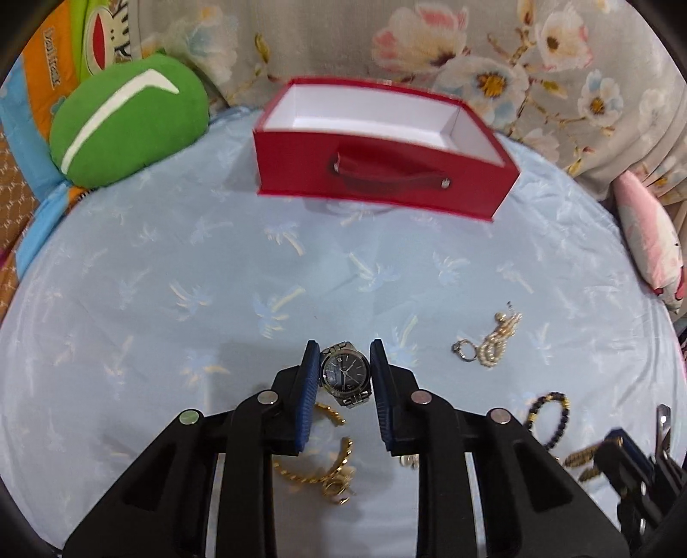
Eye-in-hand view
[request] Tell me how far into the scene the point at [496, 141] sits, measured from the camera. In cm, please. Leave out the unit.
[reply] 30.5
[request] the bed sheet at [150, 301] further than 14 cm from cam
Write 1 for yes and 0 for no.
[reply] 1
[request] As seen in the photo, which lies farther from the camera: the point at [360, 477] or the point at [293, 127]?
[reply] point at [293, 127]
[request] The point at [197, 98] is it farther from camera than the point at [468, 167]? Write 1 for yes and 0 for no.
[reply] 1
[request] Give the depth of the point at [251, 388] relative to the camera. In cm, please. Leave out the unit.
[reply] 16.8
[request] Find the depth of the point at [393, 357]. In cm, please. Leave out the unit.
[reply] 19.5
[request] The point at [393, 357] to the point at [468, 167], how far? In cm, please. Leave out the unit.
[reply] 22.9
